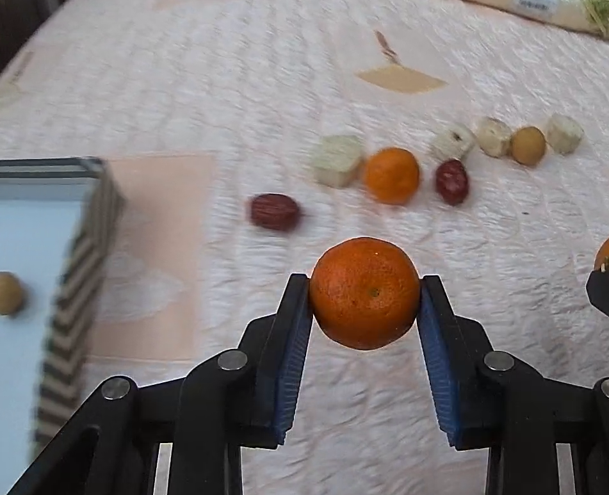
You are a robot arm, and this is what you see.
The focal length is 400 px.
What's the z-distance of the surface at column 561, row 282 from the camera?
19.1 cm

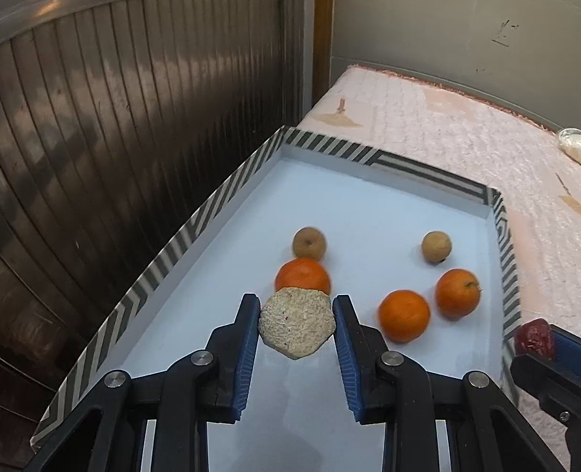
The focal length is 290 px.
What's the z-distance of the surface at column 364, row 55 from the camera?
67.7 cm

